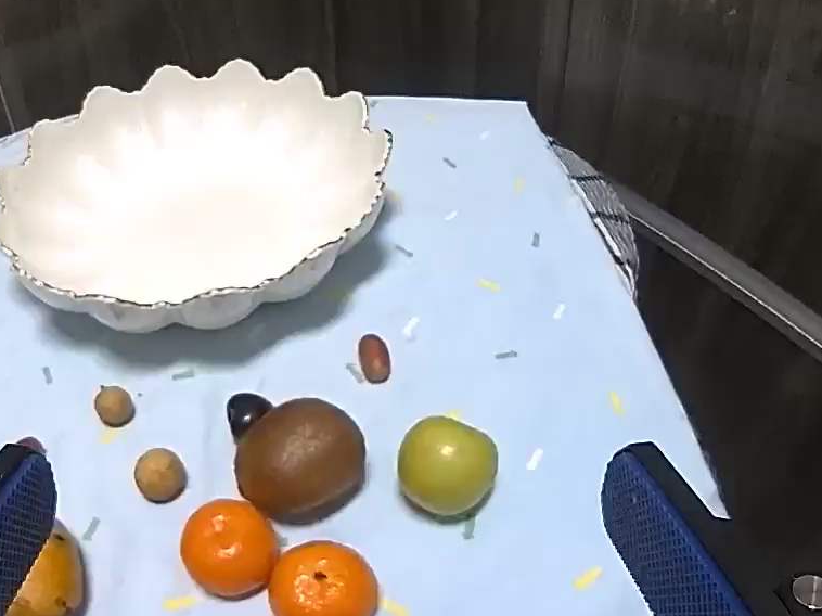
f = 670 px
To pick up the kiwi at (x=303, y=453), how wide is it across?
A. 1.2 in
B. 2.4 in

B

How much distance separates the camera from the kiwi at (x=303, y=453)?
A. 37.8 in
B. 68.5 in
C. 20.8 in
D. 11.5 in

D

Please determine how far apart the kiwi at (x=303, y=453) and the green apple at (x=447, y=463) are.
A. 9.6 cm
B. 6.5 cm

B

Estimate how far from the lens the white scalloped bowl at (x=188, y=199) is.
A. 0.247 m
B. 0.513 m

B

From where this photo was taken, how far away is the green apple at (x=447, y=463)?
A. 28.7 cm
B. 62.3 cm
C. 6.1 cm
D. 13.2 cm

A

